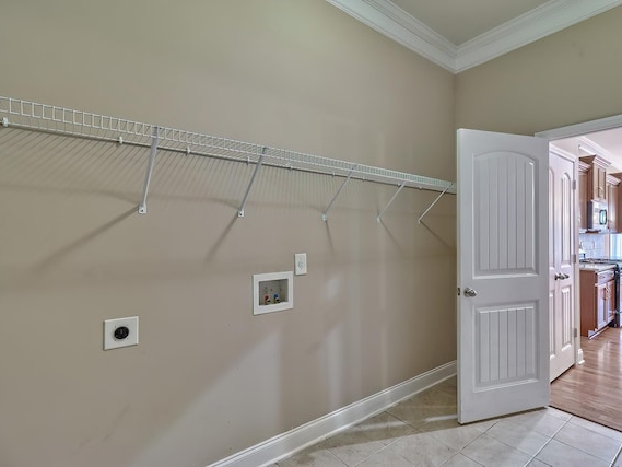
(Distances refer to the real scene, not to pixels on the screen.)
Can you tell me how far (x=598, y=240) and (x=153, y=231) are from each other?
7.27m

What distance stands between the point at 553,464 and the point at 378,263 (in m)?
1.51

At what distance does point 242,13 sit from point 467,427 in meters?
2.91

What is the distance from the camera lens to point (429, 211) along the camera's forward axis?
264cm

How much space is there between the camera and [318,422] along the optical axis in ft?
6.42

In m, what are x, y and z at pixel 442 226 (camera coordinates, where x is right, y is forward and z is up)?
(1.19, 2.74, 0.06)

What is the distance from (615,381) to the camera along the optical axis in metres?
2.68

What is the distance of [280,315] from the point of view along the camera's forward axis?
1.82 metres

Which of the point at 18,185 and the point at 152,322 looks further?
the point at 152,322

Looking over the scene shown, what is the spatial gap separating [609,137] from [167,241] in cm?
599

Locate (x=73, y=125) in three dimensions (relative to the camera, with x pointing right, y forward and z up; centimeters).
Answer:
(-94, 127, 43)

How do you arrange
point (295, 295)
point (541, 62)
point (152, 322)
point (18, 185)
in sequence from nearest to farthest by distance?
point (18, 185) < point (152, 322) < point (295, 295) < point (541, 62)

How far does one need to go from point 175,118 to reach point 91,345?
1.05 metres

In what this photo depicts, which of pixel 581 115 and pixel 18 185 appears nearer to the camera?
pixel 18 185

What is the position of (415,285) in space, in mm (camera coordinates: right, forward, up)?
(880, 2541, -438)

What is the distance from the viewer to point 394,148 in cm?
240

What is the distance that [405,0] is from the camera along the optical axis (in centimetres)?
221

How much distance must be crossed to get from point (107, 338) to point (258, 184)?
3.27ft

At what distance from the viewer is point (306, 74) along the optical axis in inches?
76.4

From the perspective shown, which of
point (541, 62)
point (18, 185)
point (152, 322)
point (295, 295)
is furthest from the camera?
point (541, 62)

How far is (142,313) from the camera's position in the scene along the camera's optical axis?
4.68ft

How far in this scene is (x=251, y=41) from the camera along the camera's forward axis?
1.73 m
